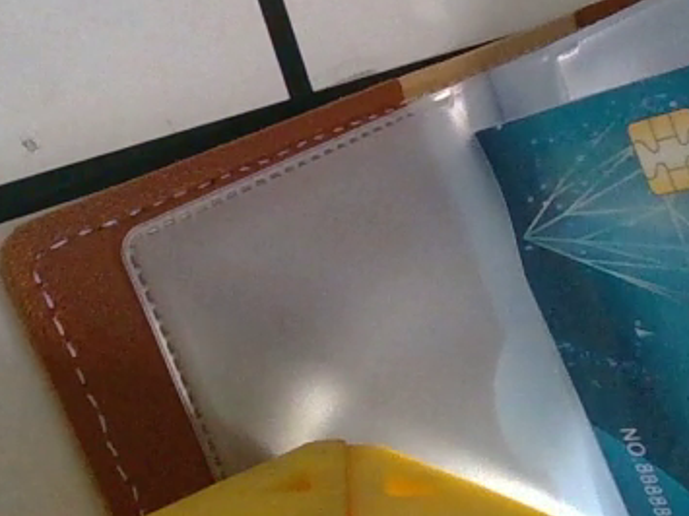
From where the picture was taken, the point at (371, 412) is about 10.4 cm away.
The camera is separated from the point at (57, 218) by 8.3 cm.
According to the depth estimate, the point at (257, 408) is 9.4 cm from the camera.
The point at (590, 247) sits 10.9 cm from the camera.
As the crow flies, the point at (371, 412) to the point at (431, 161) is 3.6 cm.
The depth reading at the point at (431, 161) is 11.1 cm.
